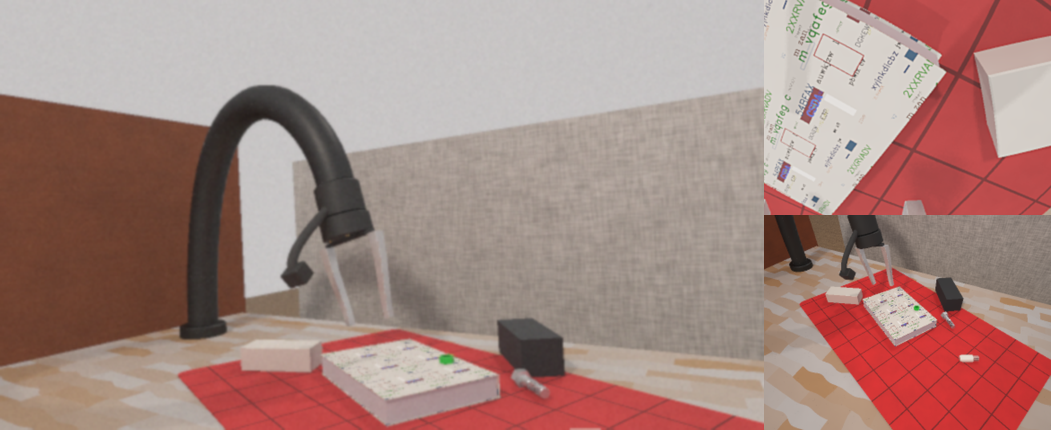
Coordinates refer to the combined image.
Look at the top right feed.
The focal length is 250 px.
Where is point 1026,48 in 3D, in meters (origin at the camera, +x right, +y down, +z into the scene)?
(0.061, -0.030, 0.115)

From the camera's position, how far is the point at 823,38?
0.104 meters

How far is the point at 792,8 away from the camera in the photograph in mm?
97

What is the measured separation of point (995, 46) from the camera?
128 millimetres

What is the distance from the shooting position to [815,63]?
11.0 cm

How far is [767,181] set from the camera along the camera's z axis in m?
0.157

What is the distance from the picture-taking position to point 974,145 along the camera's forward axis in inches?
6.30

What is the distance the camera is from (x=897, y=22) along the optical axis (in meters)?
0.125

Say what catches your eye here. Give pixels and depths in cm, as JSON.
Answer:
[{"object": "book", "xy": [774, 69], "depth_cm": 11.2}]

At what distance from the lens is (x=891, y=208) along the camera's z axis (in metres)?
0.198
